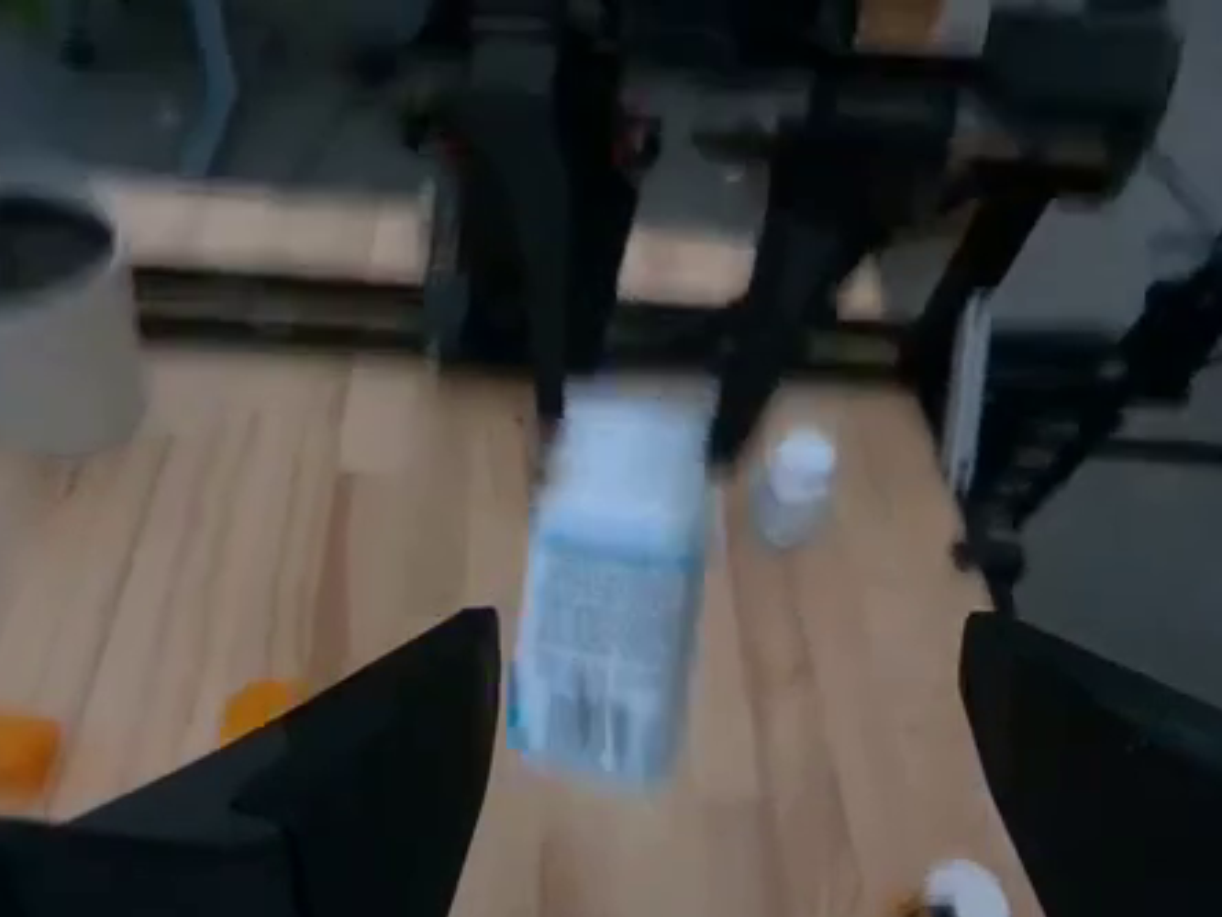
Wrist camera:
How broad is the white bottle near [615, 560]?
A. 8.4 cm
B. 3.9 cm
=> B
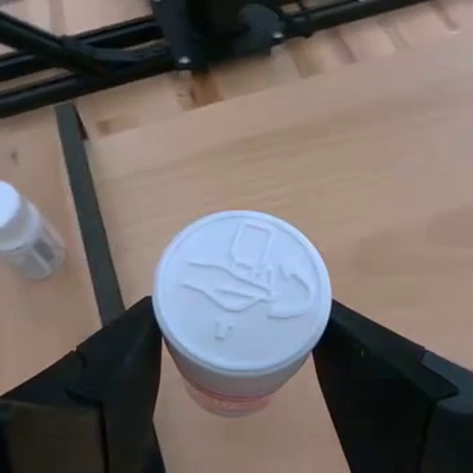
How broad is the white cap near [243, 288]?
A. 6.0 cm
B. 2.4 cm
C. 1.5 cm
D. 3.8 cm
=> D
